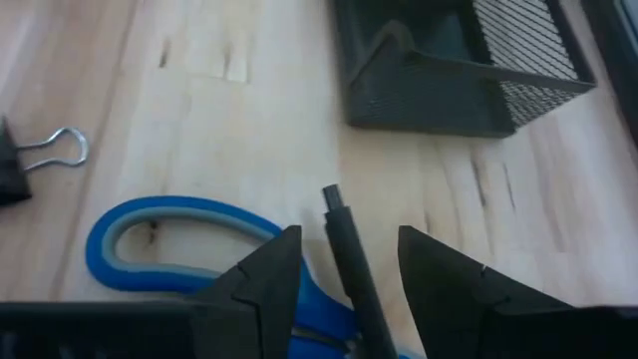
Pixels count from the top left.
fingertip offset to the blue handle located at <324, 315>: 0.9 cm to the left, 2.6 cm down and 0.9 cm back
